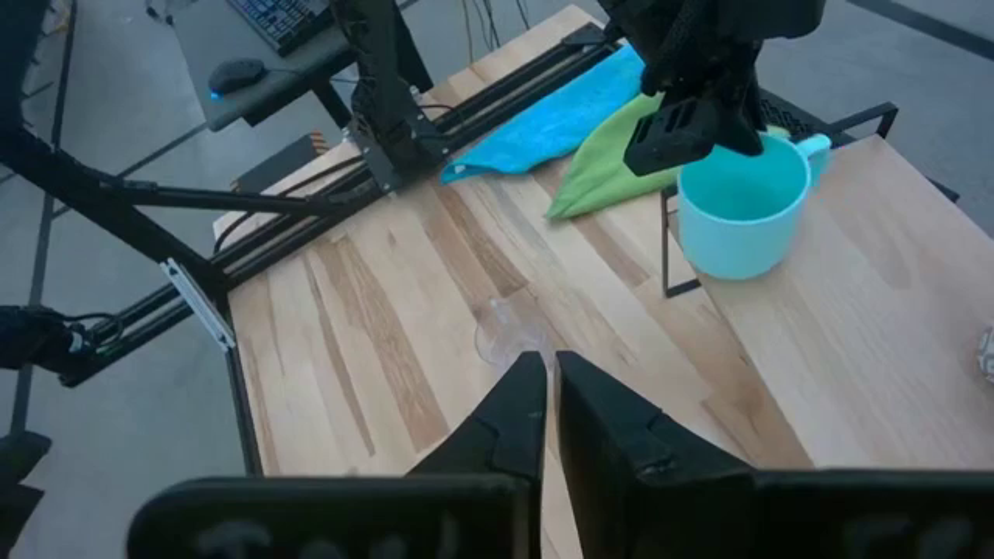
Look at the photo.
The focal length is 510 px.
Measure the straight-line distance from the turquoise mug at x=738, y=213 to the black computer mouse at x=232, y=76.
Approx. 98.5cm
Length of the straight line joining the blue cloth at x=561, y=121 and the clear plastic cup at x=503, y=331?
Approx. 34.3cm
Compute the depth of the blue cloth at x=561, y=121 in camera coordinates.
Approx. 75.9cm
